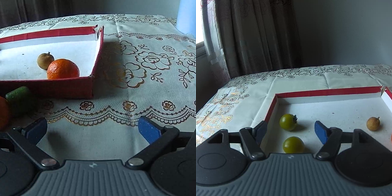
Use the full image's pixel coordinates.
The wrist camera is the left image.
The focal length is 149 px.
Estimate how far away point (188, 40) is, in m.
0.333
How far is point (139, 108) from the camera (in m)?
0.169
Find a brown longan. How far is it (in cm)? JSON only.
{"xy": [45, 61], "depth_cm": 23.7}
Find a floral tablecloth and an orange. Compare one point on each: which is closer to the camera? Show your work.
Floral tablecloth: at (163, 74), depth ≈ 22.0 cm
Orange: at (63, 69), depth ≈ 17.7 cm
Comparison: 17.7 < 22.0
Closer: orange
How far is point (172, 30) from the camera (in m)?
0.385
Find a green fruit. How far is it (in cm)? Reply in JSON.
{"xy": [18, 98], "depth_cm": 15.9}
